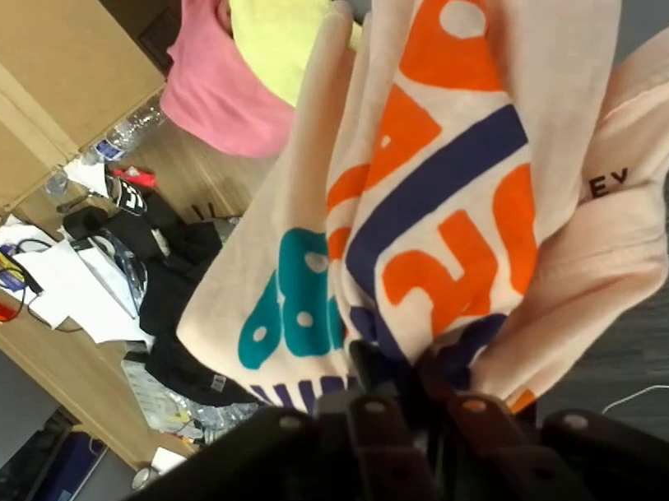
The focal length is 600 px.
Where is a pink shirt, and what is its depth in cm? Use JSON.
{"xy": [218, 101], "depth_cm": 47.8}
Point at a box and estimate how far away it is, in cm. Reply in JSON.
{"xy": [6, 76], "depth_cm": 63.3}
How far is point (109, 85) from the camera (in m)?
0.610
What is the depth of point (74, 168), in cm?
106.9
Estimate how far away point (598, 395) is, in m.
2.205
